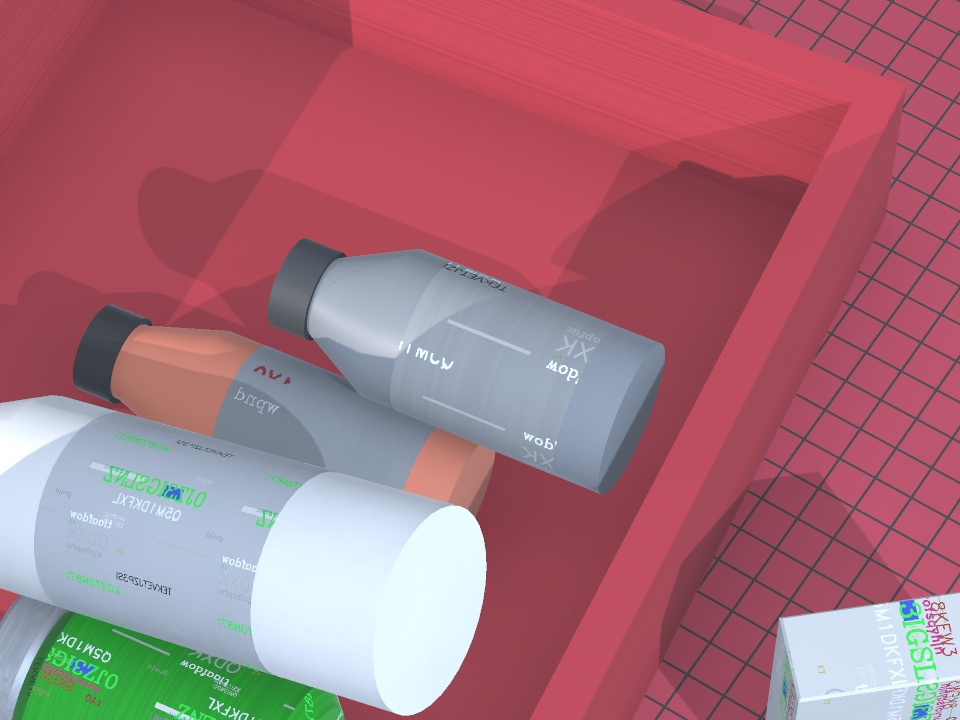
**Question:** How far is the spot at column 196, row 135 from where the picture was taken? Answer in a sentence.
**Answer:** The spot at column 196, row 135 lies at roughly 109.7 centimeters from the camera.

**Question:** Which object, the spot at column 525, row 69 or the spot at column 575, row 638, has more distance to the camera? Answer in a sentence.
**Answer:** Looking at the spot at column 525, row 69 and the spot at column 575, row 638, the one further back is the spot at column 525, row 69.

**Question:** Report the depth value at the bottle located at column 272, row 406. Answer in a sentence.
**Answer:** The range from the camera to the bottle located at column 272, row 406 is 98.7 centimeters.

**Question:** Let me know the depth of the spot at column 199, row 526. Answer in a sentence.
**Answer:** In this image, the depth of the spot at column 199, row 526 is roughly 86.4 centimeters.

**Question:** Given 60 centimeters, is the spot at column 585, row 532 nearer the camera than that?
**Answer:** No.

